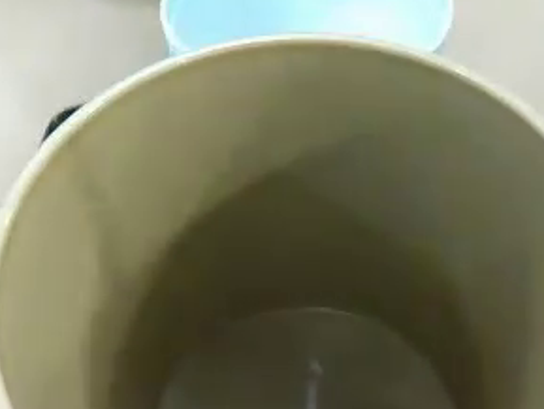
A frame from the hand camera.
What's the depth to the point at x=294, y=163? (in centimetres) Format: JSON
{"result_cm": 13.5}
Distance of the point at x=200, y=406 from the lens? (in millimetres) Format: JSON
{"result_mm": 159}
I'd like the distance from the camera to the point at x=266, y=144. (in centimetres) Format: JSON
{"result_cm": 13.2}
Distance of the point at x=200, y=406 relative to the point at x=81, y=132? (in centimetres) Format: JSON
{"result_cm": 8.0}
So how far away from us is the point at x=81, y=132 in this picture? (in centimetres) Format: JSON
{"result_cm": 10.8}
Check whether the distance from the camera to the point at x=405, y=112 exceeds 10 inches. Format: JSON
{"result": false}
